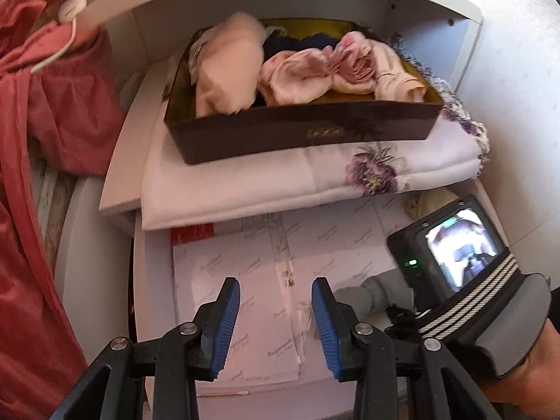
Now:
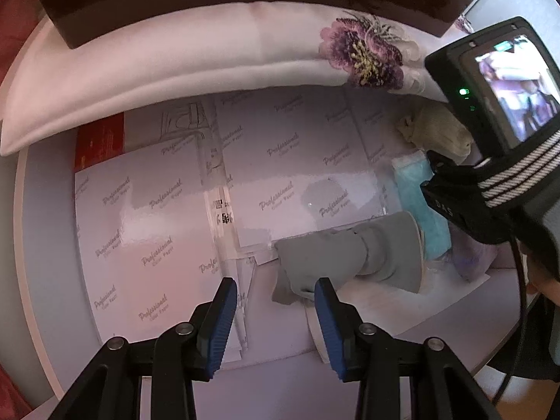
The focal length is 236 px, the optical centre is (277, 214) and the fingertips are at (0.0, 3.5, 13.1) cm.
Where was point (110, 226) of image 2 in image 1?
[207, 286]
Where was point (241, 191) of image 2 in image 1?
[301, 264]
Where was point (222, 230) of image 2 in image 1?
[289, 291]
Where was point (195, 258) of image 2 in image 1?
[270, 309]
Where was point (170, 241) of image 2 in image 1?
[253, 298]
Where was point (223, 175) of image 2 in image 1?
[288, 254]
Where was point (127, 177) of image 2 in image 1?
[219, 253]
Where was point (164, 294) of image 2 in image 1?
[246, 333]
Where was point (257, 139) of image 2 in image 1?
[310, 229]
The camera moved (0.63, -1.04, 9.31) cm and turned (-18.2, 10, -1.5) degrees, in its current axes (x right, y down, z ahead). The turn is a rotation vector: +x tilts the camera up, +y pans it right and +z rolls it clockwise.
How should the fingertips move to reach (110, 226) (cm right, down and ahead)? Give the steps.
Same point in image 1: (207, 286)
Lens distortion: too large to triangulate
Depth ≈ 15.2 cm
Right of the camera ≈ -13.1 cm
Down from the camera ≈ 0.9 cm
From the fingertips = (right, down, depth) - fingertips = (-13.1, 0.9, 15.2) - (0.0, 3.5, 13.1) = (-13.1, -2.6, 2.1) cm
Between the fingers? no
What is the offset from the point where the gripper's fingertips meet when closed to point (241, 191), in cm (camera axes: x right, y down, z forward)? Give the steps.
Same point in image 1: (301, 264)
Lens distortion: small
Corrected for the turn = (301, 264) rotated by (18.2, -10, 1.5) degrees = (259, 188)
Parallax in x = 259 - 241 = 18 px
Pixels from centre = 259 - 277 = -18 px
Depth = (focal length · move right - pixels from centre · move ahead) / parallax = (236 · 0.63 - (-18) · 9.31) / 18 = (148.68 - (-167.58)) / 18 = 316.26 / 18 = 17.6 cm
Right of the camera = (x - centre x) · depth / focal length = (241 - 277) · 17.6 / 236 = -2.7 cm
Down from the camera = (y - centre y) · depth / focal length = (191 - 214) · 17.6 / 236 = -1.7 cm
From the fingertips = (right, down, depth) - fingertips = (-2.7, -1.7, 17.6) - (0.0, 3.5, 13.1) = (-2.7, -5.2, 4.5) cm
Between the fingers? no
